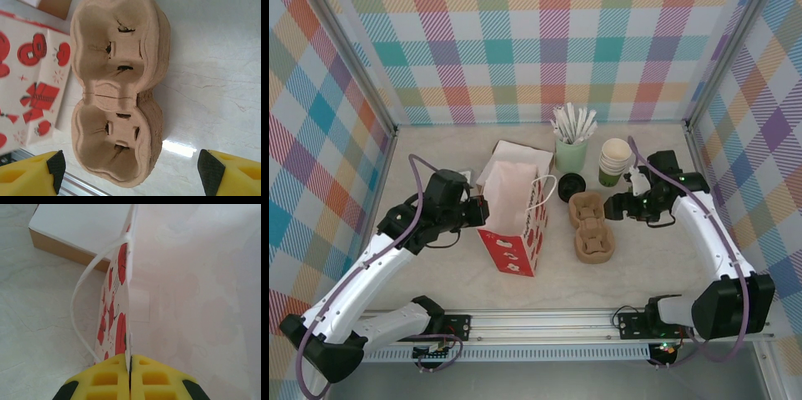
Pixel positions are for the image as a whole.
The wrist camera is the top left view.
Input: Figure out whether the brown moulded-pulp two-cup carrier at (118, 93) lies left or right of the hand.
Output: Left
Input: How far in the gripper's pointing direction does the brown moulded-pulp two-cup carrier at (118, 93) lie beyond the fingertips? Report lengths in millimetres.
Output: 85mm
